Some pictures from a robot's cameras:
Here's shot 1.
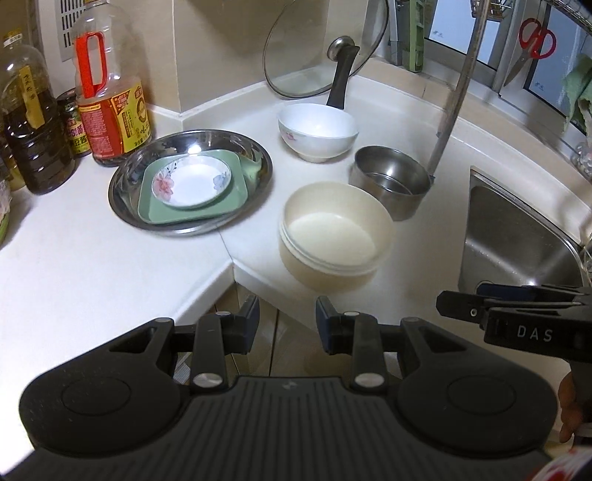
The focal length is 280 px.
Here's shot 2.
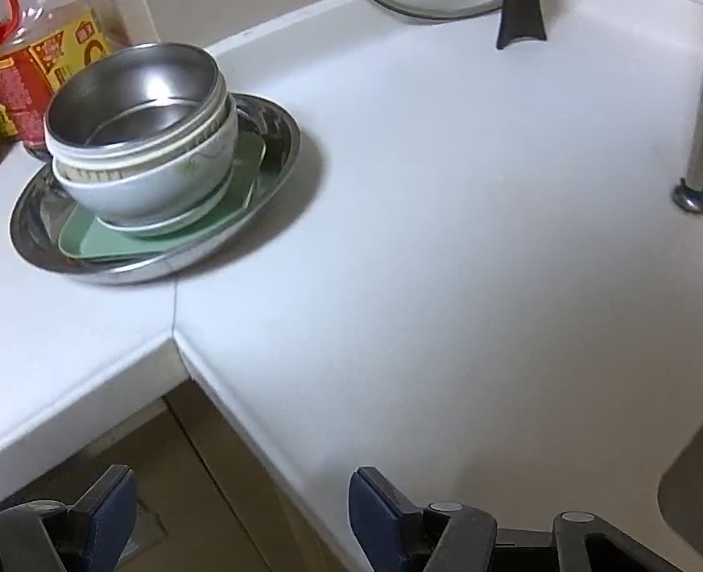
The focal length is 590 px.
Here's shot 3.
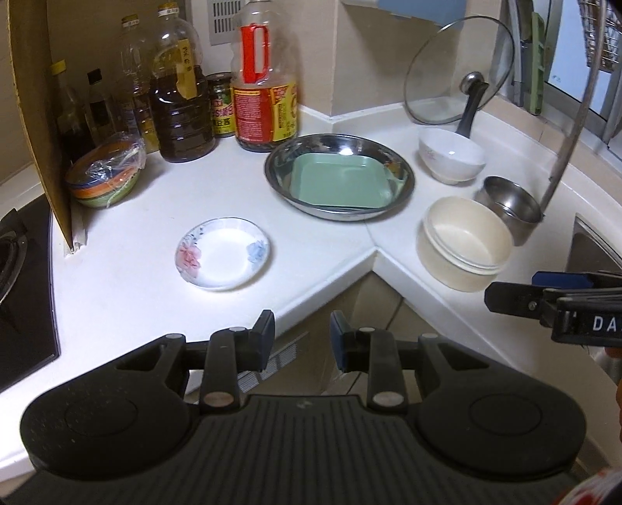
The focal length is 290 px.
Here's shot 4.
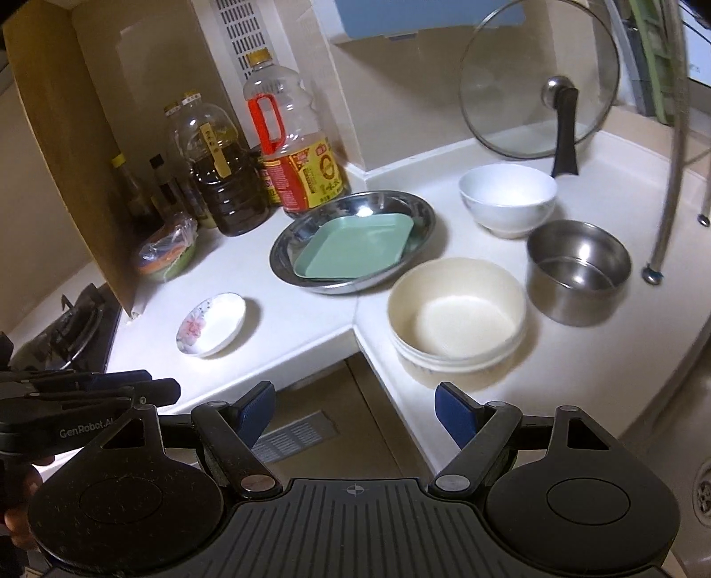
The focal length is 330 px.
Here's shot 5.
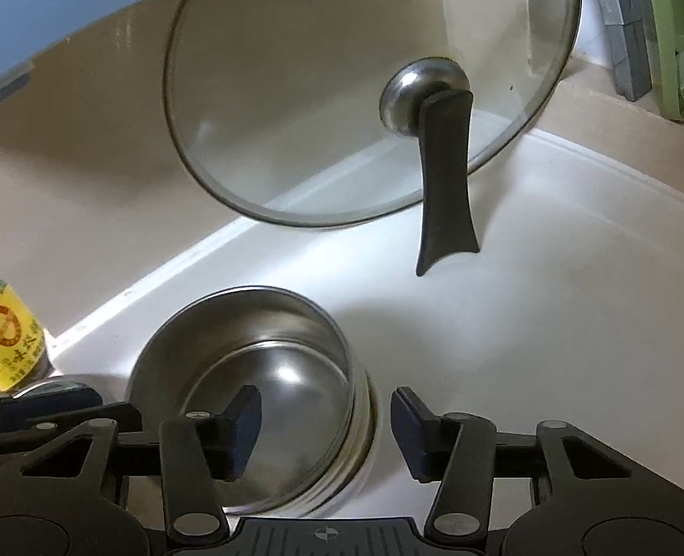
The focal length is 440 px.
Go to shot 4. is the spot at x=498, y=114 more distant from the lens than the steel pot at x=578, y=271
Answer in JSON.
{"value": true}

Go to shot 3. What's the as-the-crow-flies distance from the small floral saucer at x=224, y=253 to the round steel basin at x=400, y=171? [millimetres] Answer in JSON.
{"value_mm": 278}

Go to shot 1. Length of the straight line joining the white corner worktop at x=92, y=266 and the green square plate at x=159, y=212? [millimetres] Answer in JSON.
{"value_mm": 108}

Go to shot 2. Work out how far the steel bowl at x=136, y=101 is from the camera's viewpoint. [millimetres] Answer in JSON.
{"value_mm": 385}

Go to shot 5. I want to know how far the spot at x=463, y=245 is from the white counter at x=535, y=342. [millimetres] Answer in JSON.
{"value_mm": 107}

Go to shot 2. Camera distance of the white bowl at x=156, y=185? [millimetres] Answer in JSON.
{"value_mm": 336}

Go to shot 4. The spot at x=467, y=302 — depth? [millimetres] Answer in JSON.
{"value_mm": 315}

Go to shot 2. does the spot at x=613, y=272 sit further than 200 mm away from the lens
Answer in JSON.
{"value": true}

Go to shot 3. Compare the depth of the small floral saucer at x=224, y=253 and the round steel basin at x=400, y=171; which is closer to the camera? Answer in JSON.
{"value": "small floral saucer"}

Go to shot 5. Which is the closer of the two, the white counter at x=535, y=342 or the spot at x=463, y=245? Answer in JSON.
{"value": "white counter at x=535, y=342"}

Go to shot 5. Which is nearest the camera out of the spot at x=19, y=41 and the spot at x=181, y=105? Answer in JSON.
{"value": "spot at x=19, y=41"}

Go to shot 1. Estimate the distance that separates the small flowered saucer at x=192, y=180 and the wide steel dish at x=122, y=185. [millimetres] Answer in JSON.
{"value_mm": 97}

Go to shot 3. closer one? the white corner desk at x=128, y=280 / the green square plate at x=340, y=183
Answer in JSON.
{"value": "white corner desk"}

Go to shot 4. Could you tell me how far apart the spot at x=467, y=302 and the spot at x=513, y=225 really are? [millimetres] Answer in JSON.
{"value_mm": 111}

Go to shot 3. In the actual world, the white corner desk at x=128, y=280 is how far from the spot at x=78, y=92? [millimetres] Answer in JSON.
{"value_mm": 421}

